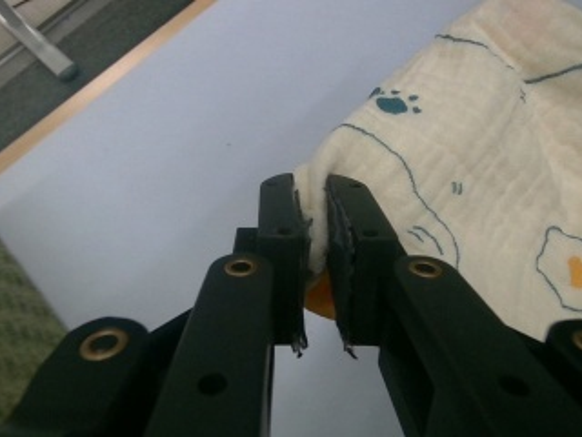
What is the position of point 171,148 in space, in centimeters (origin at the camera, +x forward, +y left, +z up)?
(30.2, 9.2, 5.4)

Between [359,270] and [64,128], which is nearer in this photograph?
[359,270]

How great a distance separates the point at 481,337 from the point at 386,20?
0.331 metres

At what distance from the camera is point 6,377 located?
0.515 ft

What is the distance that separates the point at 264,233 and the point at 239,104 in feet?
0.813

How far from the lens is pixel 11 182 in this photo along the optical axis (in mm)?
305

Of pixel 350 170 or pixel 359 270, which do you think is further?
pixel 350 170

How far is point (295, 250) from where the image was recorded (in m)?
0.084

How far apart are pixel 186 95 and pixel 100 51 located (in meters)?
1.244

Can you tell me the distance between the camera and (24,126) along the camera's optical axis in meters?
1.217

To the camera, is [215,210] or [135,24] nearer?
[215,210]

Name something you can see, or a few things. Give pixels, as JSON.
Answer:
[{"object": "cloth", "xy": [482, 182]}]

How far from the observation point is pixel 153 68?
33.8cm

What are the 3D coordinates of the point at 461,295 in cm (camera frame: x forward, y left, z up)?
(6.8, -2.9, -1.3)

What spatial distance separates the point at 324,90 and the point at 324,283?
0.233 metres

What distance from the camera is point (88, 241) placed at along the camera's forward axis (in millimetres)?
277

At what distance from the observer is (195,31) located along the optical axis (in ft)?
1.146

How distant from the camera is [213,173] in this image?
0.289 m
